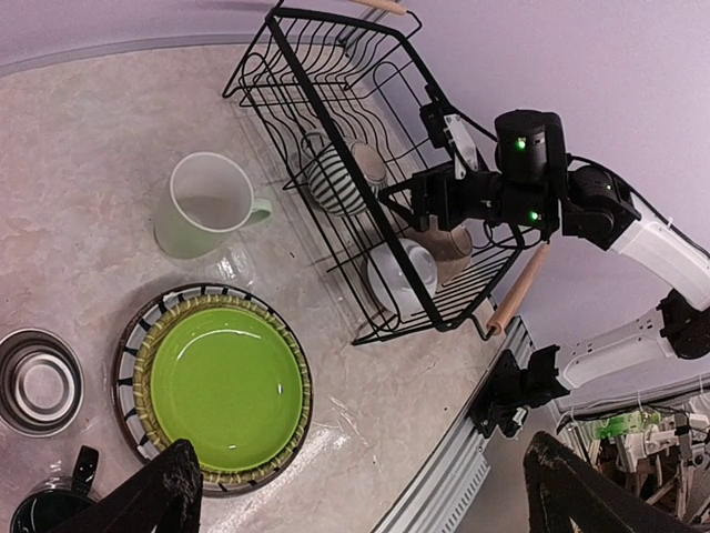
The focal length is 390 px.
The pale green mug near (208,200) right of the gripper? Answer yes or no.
no
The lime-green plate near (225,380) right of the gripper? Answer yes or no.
no
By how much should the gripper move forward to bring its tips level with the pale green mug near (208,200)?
31.5 cm
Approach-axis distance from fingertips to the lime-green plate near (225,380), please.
19.9 cm
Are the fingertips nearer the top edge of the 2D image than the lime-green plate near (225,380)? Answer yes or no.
no
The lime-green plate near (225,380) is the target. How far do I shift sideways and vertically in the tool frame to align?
left: 12.1 cm, down: 15.7 cm
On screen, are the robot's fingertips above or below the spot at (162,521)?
above
